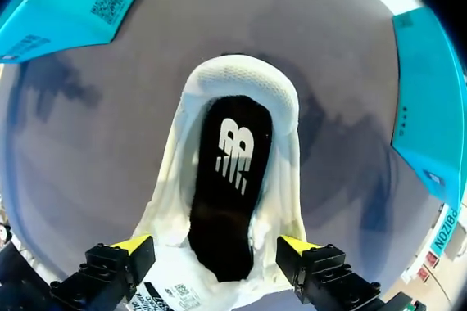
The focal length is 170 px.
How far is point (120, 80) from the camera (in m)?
0.150
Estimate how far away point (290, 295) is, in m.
0.254
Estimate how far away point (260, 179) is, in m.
0.137
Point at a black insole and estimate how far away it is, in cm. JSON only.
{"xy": [236, 132], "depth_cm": 13.1}
